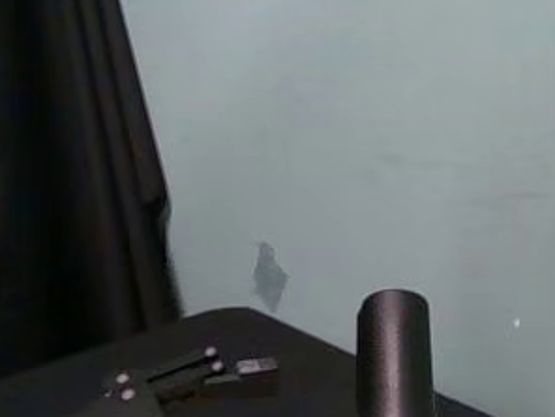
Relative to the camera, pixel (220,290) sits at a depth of 902 mm.
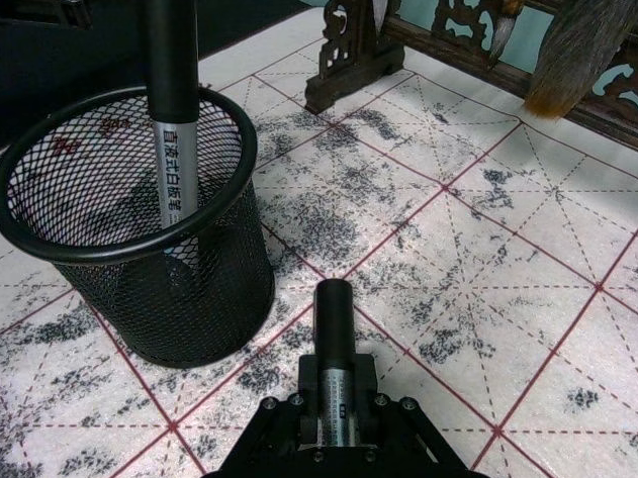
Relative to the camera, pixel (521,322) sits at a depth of 198 mm.
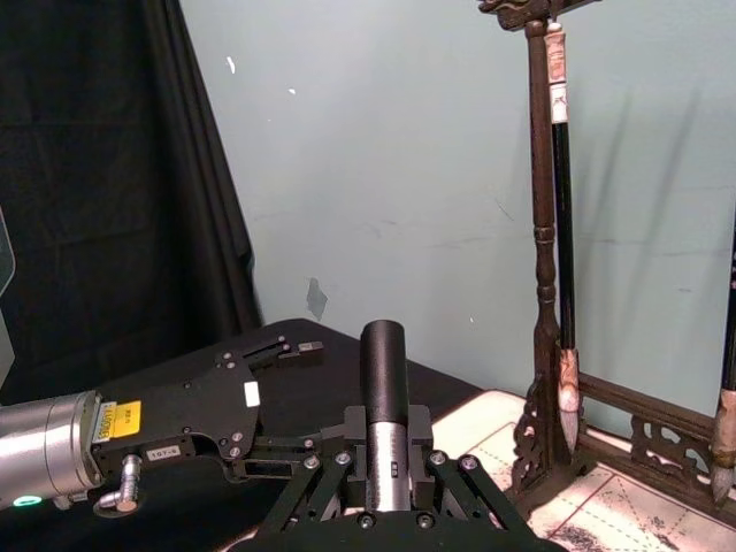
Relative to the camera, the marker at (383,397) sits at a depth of 161 mm.
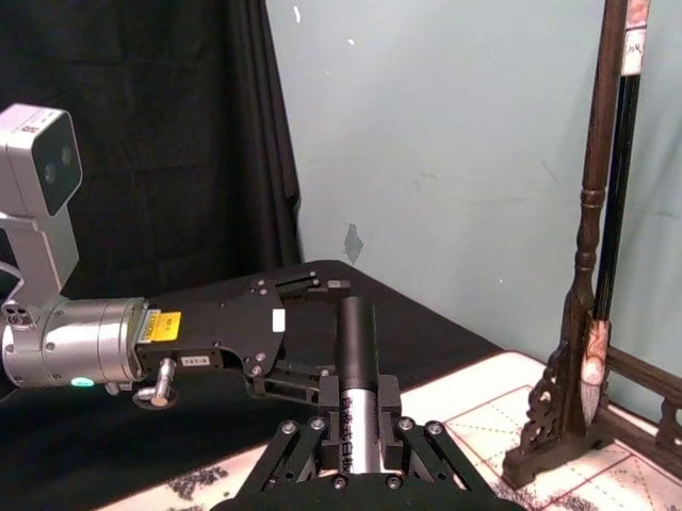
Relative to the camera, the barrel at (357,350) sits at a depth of 165 mm.
